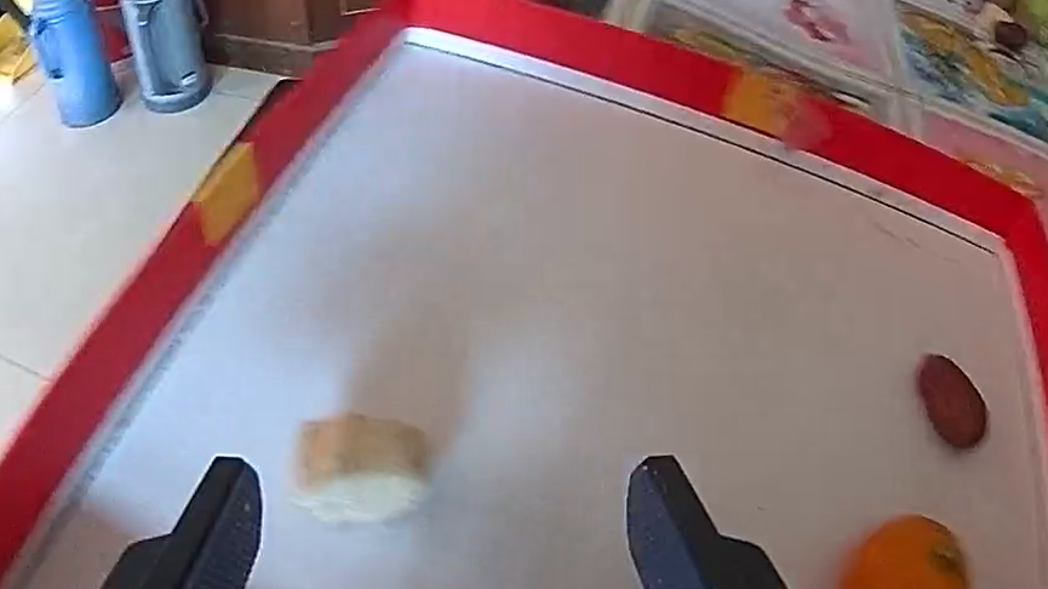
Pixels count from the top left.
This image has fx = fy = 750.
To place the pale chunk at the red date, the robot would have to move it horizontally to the right in the image.
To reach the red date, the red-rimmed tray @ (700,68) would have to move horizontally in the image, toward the right.
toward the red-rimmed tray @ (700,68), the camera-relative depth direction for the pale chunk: farther
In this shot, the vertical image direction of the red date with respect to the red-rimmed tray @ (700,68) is down.
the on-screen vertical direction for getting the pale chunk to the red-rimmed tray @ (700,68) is up
